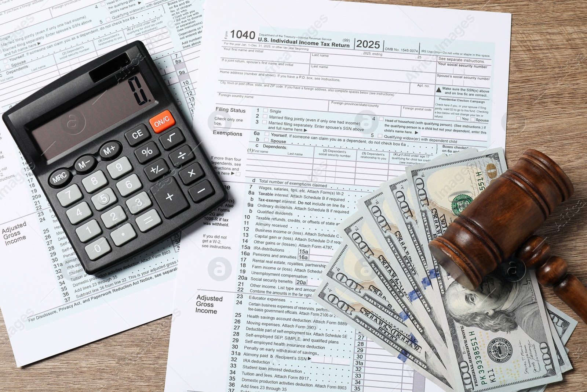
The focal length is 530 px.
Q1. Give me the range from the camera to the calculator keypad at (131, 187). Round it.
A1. 36 centimeters

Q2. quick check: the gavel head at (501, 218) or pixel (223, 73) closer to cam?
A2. the gavel head at (501, 218)

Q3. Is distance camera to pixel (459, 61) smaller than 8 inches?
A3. no

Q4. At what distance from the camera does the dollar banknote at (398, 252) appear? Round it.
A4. 36 centimeters

